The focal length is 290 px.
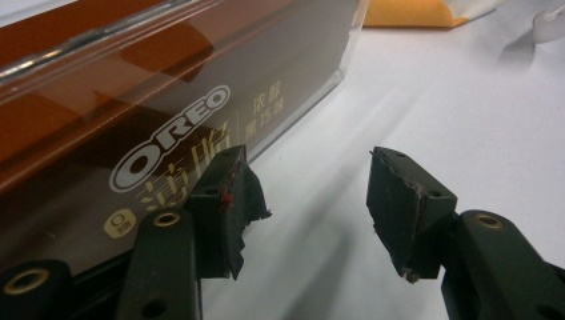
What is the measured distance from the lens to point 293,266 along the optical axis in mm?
108

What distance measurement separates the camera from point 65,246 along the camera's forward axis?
0.070 metres

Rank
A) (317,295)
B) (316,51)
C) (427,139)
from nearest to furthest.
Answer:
(317,295) < (316,51) < (427,139)

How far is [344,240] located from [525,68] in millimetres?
188

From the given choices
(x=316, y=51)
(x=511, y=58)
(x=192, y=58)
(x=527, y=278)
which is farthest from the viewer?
(x=511, y=58)

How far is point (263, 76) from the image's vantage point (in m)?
0.102

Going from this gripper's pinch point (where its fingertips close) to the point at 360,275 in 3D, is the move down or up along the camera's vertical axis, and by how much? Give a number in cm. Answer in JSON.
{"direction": "down", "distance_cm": 4.1}

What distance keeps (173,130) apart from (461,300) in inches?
3.16

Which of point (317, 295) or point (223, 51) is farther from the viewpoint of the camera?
point (317, 295)

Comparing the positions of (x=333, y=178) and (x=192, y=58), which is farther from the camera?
(x=333, y=178)

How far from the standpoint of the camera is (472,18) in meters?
0.219

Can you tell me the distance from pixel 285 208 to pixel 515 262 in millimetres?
80

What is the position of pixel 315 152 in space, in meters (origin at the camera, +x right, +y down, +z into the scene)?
(0.016, -0.004, 0.139)

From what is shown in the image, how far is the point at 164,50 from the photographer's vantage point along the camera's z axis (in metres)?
0.063

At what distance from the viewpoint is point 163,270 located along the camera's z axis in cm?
5.2

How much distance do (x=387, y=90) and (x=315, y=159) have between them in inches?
2.77

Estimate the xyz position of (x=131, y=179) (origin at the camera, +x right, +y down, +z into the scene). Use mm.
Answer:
(-40, 5, 75)

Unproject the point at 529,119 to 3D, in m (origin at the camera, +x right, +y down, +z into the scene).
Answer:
(0.144, -0.024, 0.167)

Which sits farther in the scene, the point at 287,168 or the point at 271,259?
the point at 287,168

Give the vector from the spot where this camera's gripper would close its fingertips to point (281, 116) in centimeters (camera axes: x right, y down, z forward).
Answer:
(-1.0, -2.2, 2.0)

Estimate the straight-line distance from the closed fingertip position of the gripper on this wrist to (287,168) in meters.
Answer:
0.023

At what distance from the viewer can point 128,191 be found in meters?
0.077

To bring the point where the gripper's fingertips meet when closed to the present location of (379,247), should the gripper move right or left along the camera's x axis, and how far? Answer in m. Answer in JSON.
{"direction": "right", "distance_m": 0.029}

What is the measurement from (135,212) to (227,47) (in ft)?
0.177

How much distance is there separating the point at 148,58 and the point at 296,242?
0.082 metres

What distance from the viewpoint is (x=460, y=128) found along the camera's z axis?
6.21 inches

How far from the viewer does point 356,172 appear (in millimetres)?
135
